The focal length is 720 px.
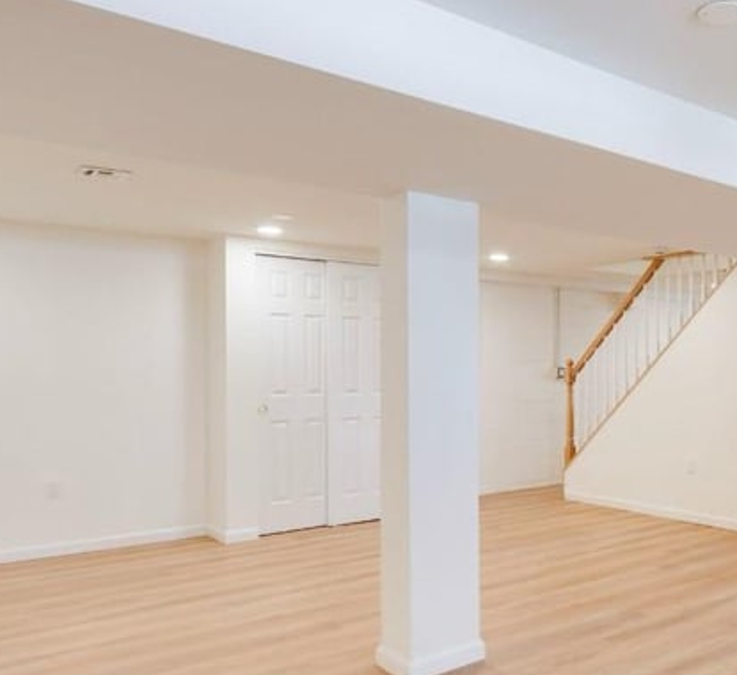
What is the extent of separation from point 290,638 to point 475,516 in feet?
3.59

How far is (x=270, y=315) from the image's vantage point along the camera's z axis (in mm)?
5652

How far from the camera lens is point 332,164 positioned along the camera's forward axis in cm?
260

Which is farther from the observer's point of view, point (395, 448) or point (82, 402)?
point (82, 402)

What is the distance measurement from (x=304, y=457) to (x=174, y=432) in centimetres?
102

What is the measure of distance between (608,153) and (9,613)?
368 centimetres

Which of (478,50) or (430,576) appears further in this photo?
(430,576)

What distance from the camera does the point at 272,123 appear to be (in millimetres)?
2161

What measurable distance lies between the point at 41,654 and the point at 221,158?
7.80ft

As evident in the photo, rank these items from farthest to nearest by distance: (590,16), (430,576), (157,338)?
(157,338), (430,576), (590,16)

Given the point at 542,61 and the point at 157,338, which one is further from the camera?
the point at 157,338

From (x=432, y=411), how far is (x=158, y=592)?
7.23 ft

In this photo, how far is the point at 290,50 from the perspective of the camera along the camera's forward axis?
174cm

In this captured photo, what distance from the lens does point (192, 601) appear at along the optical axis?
13.0ft

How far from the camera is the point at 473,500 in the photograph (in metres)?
3.10

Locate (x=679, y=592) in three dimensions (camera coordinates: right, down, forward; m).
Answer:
(1.79, 1.46, 3.95)

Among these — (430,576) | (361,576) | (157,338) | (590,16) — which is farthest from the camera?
(157,338)

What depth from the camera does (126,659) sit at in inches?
125

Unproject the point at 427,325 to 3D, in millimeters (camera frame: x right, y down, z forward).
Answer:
(246, -45, 2972)

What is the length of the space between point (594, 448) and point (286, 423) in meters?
2.98

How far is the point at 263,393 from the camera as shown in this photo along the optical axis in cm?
562

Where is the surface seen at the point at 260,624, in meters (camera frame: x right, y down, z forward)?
(-0.54, 1.45, 3.58)

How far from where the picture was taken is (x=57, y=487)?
198 inches
